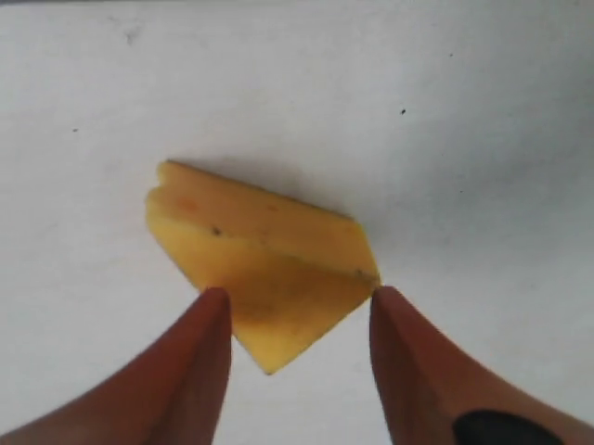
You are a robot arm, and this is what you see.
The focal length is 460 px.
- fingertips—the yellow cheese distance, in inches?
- approx. 0.6 in
